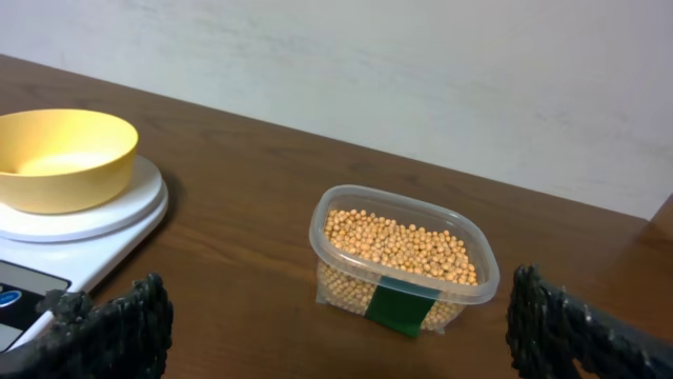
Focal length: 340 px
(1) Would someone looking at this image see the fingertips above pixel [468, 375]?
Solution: Yes.
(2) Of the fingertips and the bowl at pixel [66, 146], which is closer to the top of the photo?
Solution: The bowl at pixel [66, 146] is nearer the top of the photo than the fingertips.
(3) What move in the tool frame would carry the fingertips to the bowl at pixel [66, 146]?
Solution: You'd move 25.9cm left, 2.8cm down and 23.9cm forward.
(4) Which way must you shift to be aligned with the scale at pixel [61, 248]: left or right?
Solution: Left for the scale at pixel [61, 248].
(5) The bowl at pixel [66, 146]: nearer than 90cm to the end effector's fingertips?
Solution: Yes
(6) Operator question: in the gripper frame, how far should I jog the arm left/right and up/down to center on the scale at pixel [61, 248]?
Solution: Shift 21.8cm left and 8.5cm down.
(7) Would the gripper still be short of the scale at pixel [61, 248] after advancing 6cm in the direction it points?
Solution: Yes
